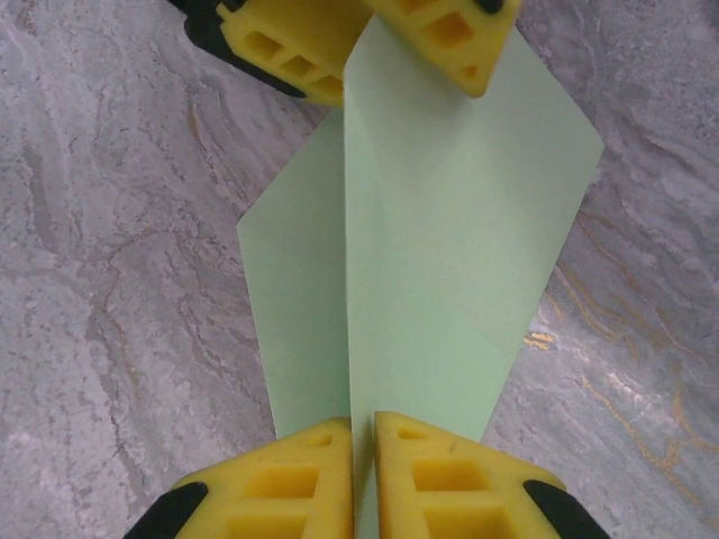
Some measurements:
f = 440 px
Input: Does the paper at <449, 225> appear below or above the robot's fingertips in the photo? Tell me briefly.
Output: In the photo, the paper at <449, 225> is above the robot's fingertips.
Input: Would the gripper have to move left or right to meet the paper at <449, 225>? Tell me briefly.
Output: Right, that's it.
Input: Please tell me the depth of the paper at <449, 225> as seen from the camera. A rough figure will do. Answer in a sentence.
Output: Its depth is about 137 mm.
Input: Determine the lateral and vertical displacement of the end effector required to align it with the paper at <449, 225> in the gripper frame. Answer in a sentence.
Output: Shift 27 mm to the right and 26 mm up.
